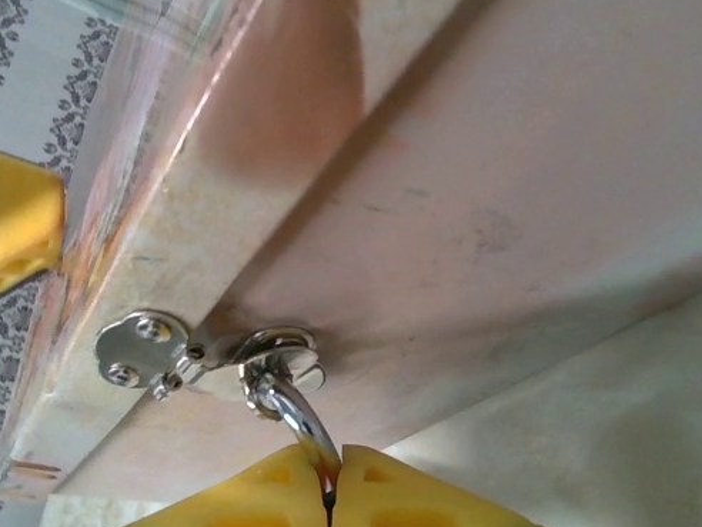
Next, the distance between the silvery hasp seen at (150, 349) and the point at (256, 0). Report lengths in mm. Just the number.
54
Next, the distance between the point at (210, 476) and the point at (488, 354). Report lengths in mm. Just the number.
92
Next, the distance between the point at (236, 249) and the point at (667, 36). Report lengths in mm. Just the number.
52
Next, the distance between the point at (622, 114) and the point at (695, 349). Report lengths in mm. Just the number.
49
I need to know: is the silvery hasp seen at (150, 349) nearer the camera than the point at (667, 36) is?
no
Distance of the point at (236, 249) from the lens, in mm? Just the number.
70
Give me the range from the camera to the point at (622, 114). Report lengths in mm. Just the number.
63
